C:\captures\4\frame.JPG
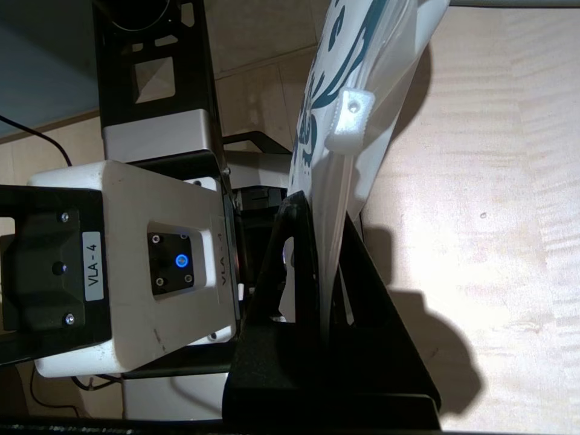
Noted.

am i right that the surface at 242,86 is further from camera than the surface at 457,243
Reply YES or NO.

YES

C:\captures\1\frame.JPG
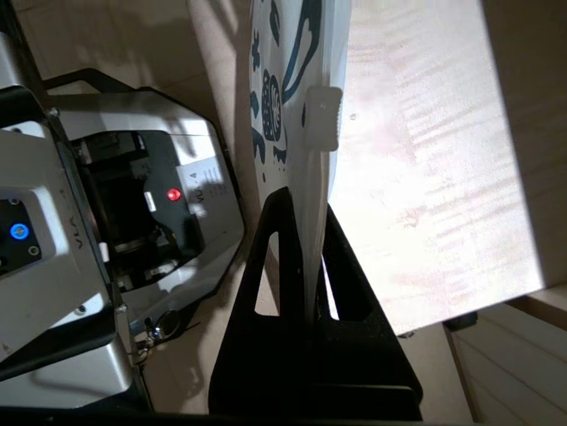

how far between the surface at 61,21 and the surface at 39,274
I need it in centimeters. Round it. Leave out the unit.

101

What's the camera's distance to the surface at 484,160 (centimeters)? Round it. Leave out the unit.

30

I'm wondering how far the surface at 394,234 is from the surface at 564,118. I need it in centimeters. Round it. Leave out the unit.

16

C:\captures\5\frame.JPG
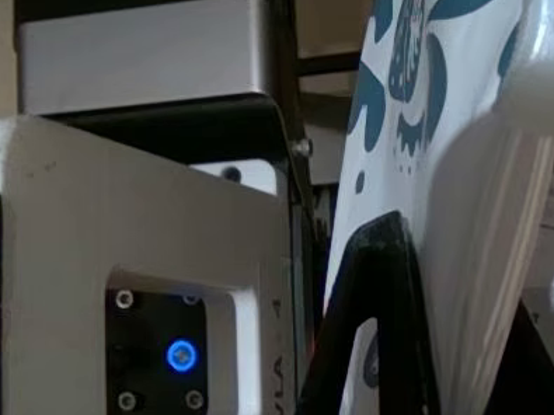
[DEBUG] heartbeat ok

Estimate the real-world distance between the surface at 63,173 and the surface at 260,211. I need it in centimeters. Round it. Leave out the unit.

18

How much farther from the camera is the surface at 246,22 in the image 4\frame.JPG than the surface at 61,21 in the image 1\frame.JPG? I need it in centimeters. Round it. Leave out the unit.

27

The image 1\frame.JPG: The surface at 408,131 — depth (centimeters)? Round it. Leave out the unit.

30

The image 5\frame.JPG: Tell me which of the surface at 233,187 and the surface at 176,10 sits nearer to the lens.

surface at 233,187

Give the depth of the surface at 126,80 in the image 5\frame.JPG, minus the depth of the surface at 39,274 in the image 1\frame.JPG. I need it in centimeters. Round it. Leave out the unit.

22

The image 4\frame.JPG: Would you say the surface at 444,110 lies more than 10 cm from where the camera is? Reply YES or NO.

YES

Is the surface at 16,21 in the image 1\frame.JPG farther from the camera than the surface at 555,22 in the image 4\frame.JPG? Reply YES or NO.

YES

